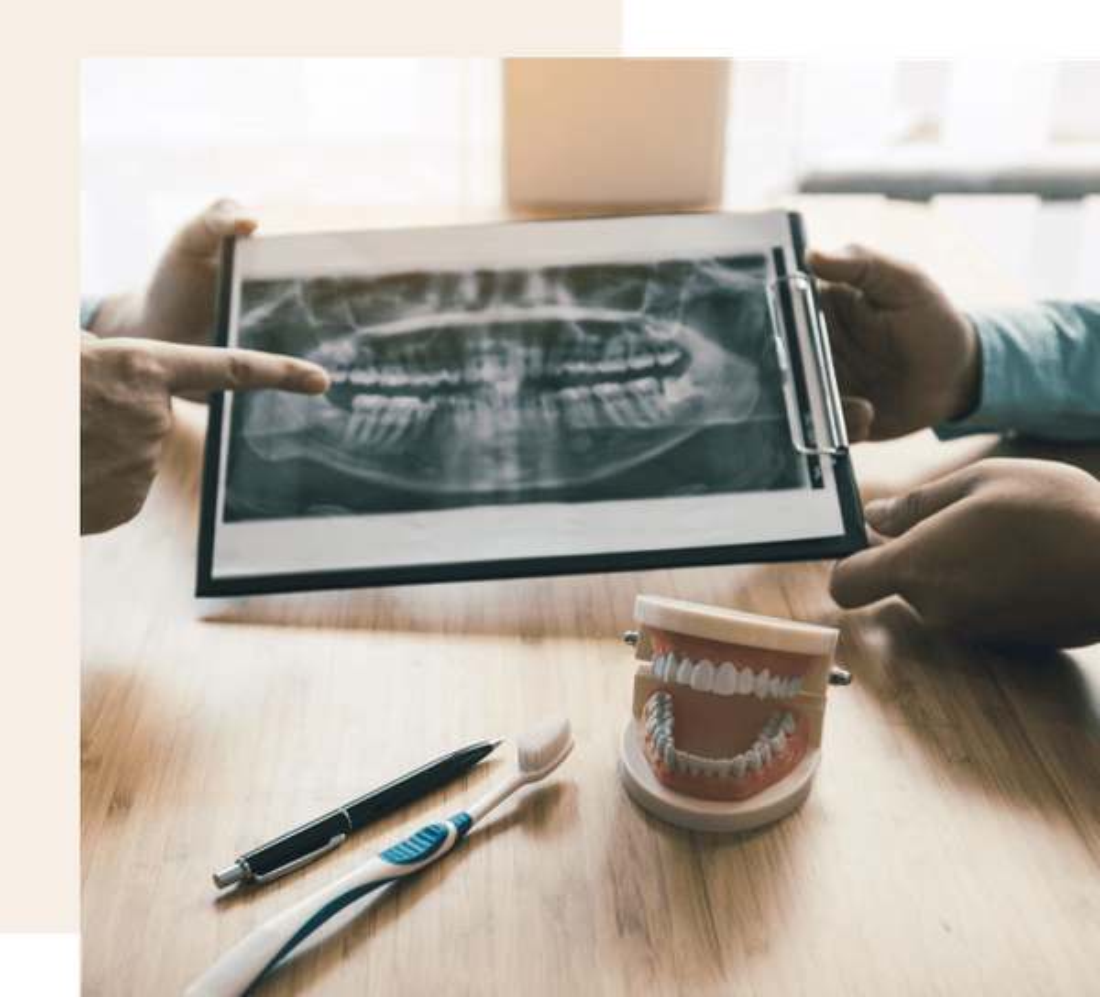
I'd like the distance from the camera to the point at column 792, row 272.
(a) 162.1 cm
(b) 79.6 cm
b
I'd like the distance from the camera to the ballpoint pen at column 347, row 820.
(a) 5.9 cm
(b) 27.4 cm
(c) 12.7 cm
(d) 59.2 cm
d
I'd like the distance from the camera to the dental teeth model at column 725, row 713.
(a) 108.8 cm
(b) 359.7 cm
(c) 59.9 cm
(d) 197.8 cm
c
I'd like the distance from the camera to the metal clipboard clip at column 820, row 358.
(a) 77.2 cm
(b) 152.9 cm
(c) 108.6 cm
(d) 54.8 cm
a
